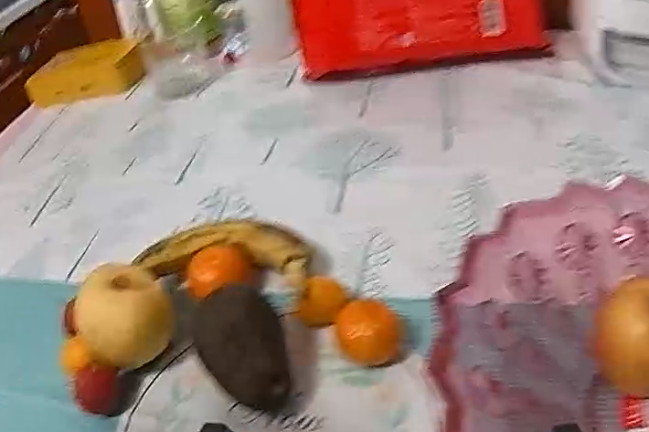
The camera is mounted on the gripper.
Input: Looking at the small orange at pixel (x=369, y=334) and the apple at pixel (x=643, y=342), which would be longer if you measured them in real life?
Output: The apple.
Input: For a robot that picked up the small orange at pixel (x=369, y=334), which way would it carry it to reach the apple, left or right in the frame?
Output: Right.
